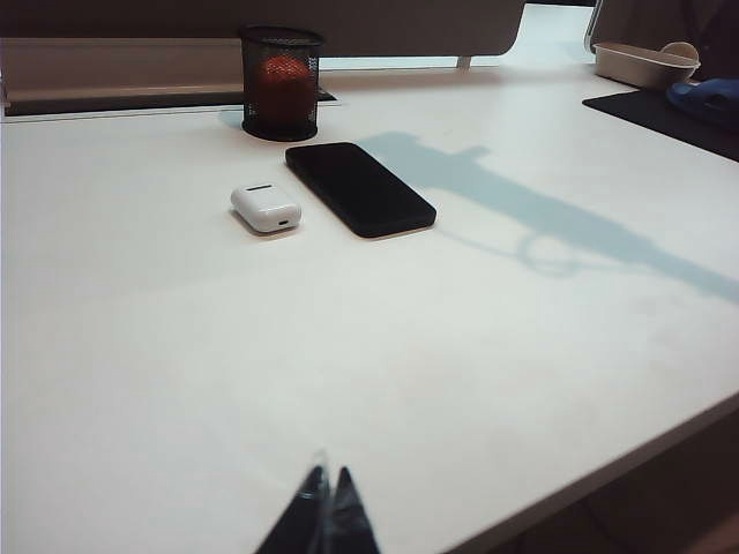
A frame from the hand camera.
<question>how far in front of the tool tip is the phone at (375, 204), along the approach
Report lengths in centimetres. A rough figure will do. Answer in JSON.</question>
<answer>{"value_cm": 36}</answer>
